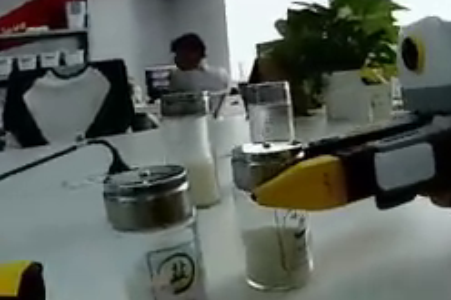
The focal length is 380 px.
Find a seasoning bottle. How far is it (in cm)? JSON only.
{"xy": [277, 259], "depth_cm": 20.7}
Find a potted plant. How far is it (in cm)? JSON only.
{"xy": [335, 50], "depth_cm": 97.9}
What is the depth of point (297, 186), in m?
0.188
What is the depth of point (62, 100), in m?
1.155
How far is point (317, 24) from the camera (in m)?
1.002
